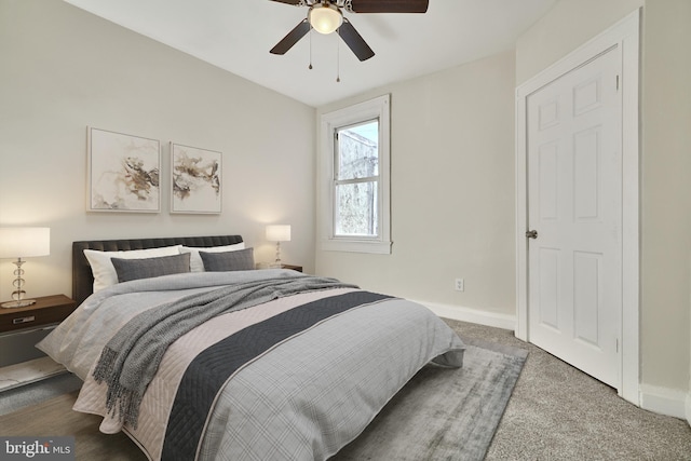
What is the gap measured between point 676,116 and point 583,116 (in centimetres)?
57

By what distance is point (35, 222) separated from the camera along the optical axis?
7.87 feet

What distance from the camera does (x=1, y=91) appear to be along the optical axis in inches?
88.8

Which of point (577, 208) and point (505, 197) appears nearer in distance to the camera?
point (577, 208)

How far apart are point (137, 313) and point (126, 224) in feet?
4.87

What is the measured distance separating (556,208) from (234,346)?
2.50 metres

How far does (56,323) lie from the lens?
87.8 inches

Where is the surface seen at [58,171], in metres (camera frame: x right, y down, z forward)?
(-2.23, -0.46, 2.51)

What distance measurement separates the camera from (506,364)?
235 cm

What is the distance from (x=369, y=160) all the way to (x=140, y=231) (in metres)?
2.70

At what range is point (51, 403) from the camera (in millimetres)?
1866

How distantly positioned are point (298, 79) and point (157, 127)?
1652 millimetres

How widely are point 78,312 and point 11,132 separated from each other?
4.67ft

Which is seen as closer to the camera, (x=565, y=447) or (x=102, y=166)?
(x=565, y=447)

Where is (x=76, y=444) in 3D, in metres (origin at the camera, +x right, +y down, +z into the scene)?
(-1.25, 1.00, 1.51)

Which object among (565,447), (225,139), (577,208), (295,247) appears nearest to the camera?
(565,447)

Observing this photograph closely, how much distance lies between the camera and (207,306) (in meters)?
1.74

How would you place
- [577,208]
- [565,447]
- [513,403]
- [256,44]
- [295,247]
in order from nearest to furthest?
[565,447] → [513,403] → [577,208] → [256,44] → [295,247]

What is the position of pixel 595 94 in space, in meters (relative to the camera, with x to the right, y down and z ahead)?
(1.69, -0.92, 2.19)

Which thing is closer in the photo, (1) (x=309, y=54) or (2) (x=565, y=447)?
(2) (x=565, y=447)

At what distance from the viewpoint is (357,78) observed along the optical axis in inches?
148

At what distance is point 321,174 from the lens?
468 centimetres

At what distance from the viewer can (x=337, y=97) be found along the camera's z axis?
14.2 ft
